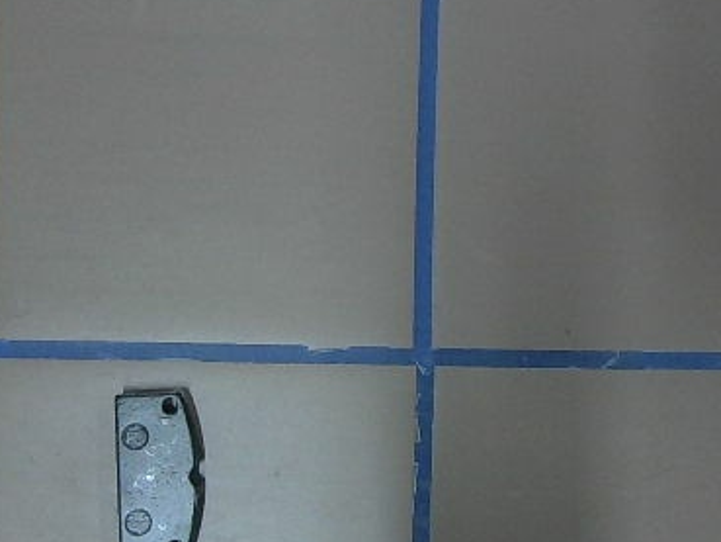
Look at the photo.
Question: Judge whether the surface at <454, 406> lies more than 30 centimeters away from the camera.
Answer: Yes

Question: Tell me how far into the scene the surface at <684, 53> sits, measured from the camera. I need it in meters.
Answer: 0.497 meters

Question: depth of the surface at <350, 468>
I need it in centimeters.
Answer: 48.9 centimeters

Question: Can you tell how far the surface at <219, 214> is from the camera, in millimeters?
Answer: 498 millimeters

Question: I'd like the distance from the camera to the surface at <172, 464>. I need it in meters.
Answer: 0.482 meters

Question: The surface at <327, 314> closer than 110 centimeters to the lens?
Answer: Yes

